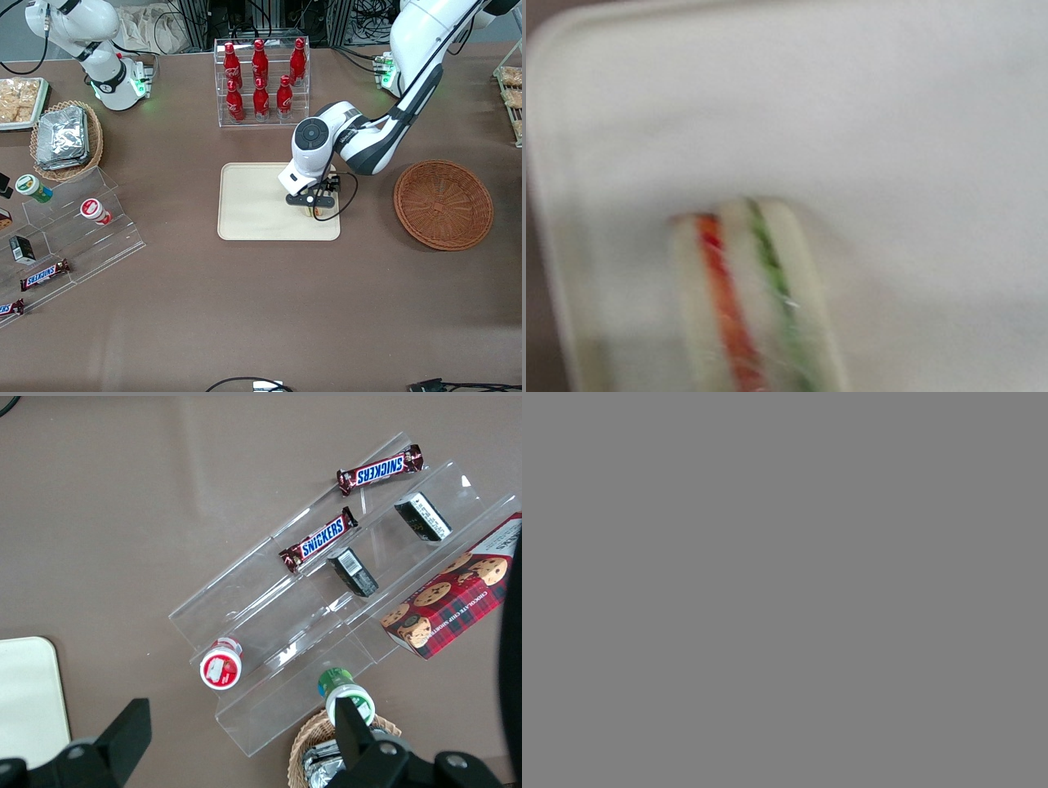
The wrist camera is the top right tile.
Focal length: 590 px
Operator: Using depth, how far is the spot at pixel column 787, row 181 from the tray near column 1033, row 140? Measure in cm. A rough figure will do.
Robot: 9 cm
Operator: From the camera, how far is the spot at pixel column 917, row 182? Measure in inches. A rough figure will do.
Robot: 9 in
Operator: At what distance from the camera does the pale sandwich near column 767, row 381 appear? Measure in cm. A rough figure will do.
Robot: 19 cm
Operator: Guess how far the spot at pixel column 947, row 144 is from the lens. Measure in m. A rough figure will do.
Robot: 0.23 m
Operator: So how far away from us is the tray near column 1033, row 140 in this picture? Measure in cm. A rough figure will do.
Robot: 23 cm
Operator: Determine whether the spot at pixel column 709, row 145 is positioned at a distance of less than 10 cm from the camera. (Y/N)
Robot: N
